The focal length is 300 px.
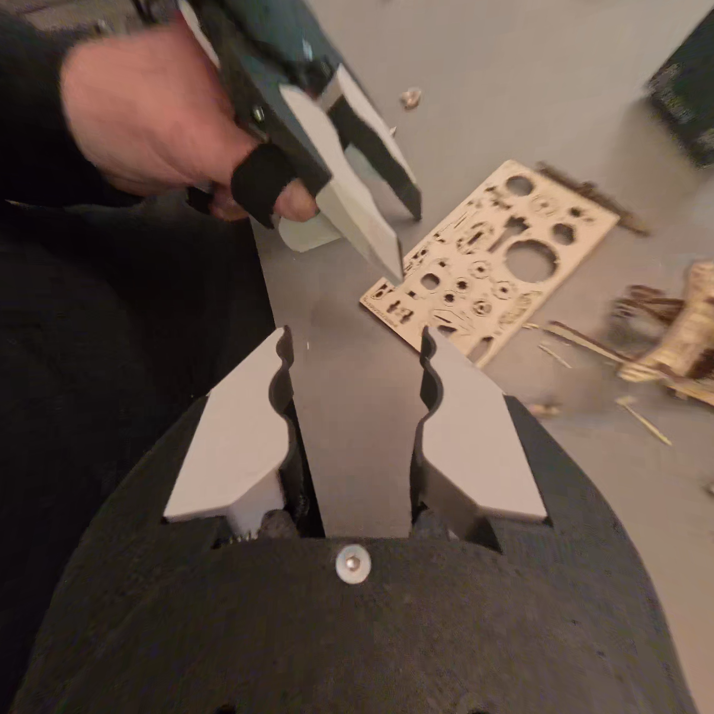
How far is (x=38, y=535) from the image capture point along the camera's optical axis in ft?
0.405

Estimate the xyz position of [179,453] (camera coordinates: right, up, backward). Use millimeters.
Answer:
(-43, -23, -72)

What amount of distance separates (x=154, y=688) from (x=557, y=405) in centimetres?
20.2

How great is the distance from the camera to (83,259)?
19.7cm

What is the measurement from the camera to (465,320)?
0.201 m

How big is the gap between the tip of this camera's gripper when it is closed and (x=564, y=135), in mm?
258

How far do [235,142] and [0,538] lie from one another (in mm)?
190

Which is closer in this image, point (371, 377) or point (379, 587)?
point (379, 587)

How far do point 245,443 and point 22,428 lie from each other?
0.429 ft

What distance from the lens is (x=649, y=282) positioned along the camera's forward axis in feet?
0.652

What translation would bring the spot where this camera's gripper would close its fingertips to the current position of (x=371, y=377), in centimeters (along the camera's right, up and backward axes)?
(0.9, -2.8, -4.2)

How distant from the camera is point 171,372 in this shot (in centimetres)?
19.8

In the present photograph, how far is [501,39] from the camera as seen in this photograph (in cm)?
29.6

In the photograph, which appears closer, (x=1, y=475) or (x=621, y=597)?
(x=621, y=597)

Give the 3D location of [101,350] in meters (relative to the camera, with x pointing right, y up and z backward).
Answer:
(-0.148, 0.004, -0.173)

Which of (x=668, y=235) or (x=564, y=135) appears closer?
(x=668, y=235)

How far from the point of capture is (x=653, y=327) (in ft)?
0.616

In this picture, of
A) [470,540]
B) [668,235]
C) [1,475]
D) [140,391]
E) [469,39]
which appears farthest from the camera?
[469,39]

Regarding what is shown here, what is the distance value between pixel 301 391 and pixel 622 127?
13.09 inches

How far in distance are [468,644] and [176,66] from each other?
222mm

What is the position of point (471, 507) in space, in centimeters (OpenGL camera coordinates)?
(2.4, -3.2, -6.3)

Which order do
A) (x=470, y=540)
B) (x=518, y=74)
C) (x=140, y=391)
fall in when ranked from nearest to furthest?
(x=470, y=540), (x=140, y=391), (x=518, y=74)

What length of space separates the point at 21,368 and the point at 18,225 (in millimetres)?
104

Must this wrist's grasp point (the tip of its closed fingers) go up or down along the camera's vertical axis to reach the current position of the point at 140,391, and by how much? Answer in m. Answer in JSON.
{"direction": "down", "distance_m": 0.035}

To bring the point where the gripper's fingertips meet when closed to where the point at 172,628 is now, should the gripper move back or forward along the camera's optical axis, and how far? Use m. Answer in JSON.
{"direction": "back", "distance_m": 0.110}

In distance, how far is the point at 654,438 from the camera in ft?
0.549

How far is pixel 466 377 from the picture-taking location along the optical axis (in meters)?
0.099
